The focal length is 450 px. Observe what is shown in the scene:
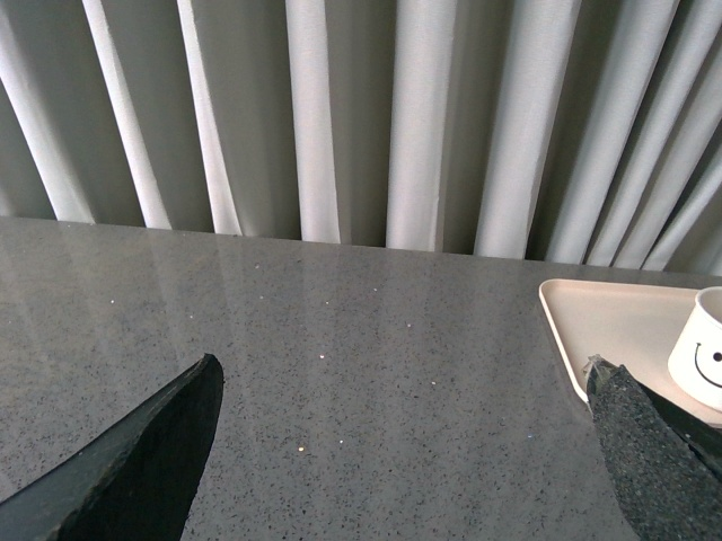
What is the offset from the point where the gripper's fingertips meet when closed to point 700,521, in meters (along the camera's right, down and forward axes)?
(0.044, 0.017, -0.032)

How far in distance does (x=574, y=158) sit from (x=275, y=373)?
1.503 feet

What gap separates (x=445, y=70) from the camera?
19.99 inches

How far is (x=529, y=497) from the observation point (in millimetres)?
339

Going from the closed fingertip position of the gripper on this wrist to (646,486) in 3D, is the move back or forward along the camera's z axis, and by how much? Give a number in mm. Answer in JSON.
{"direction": "back", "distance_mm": 22}

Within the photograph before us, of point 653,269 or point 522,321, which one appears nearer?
point 522,321

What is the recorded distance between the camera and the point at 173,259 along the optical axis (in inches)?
24.88

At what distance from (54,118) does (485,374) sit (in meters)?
0.665

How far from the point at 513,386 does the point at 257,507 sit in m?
0.257

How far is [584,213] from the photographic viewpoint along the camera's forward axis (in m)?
0.599

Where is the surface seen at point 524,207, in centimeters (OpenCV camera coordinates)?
(22.1, -9.4, 60.5)

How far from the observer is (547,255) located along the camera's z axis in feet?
2.204

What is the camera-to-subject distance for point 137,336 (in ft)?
1.600

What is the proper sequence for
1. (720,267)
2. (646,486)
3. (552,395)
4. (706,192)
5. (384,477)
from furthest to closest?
(720,267)
(706,192)
(552,395)
(384,477)
(646,486)

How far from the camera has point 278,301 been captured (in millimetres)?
549

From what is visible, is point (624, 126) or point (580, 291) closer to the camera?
point (624, 126)

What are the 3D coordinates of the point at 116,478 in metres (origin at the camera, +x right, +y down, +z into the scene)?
(-0.035, 0.029, 0.064)

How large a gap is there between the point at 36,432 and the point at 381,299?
0.367m

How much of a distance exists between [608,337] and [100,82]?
2.424 ft

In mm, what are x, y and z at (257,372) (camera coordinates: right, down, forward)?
(-100, 94, 442)

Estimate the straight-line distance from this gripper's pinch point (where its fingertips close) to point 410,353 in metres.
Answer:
0.378

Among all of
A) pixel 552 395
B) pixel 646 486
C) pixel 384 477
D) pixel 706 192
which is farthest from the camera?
pixel 706 192

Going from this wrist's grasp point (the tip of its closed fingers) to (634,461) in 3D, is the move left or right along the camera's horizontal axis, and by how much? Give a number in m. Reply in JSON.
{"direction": "right", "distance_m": 0.042}

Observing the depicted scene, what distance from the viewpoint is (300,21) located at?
501 millimetres

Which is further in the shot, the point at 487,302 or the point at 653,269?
the point at 653,269

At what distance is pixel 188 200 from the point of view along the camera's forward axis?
2.314 feet

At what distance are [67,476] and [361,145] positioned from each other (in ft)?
1.936
